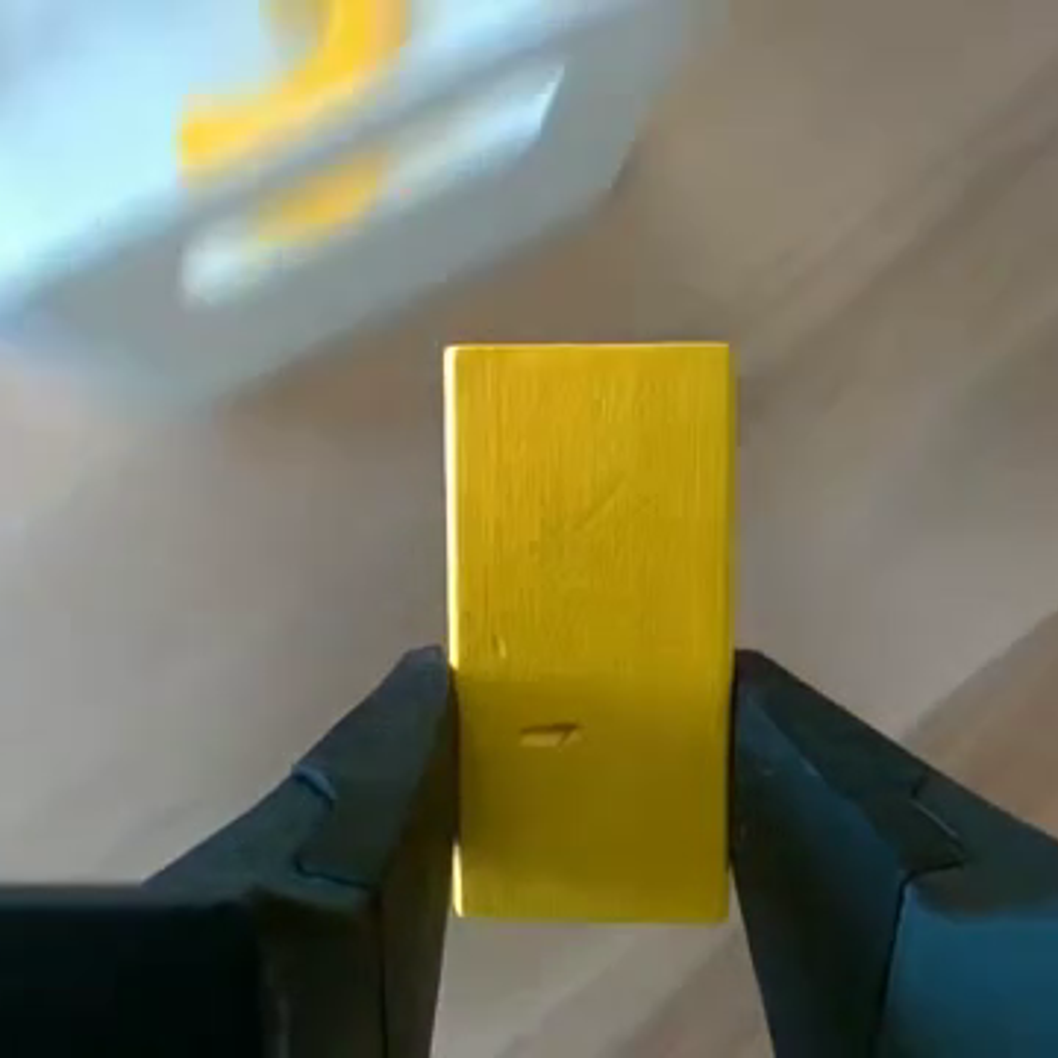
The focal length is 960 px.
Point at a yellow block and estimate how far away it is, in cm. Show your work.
Position in the image: (583, 603)
Endpoints: (590, 345), (590, 921)
Apparent span = 921 - 345 = 576 px
True span: about 5.8 cm
Depth = focal length * true span / apparent span = 960 * 5.8 / 576 = 9.7 cm
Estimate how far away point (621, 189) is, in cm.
19.9
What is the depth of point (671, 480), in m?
0.094
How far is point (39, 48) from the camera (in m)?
0.203
